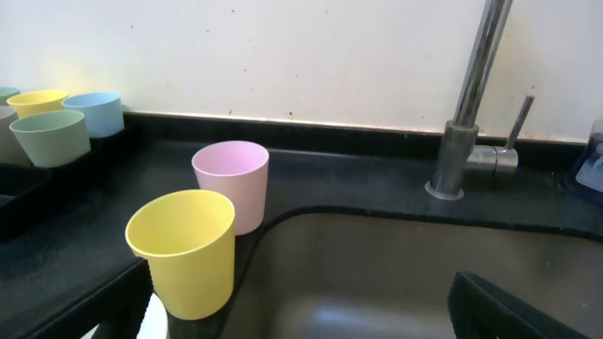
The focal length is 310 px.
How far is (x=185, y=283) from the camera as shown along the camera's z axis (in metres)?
0.216

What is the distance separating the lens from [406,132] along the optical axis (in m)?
0.472

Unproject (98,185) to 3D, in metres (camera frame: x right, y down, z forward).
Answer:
(-0.279, 0.017, 0.424)

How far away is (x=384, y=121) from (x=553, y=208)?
0.797 ft

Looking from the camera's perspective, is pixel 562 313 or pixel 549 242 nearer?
pixel 562 313

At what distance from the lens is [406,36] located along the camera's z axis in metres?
0.419

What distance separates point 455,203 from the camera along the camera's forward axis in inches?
15.32

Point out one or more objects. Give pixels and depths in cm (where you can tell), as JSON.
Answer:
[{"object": "yellow cup", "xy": [184, 250]}, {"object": "wall", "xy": [282, 56], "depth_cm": 45.6}, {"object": "tap", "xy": [467, 104], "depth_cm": 35.0}]

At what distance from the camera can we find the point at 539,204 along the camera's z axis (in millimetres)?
389

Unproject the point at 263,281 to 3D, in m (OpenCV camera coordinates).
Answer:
(-0.037, 0.109, 0.308)

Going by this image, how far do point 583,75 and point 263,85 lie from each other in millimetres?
445

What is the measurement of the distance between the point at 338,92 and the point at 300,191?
16.8cm

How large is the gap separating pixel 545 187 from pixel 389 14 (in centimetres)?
32.0

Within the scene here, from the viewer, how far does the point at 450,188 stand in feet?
1.287

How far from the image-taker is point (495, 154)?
37.1cm

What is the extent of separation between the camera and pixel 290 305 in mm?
287

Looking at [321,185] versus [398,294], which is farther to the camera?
[321,185]
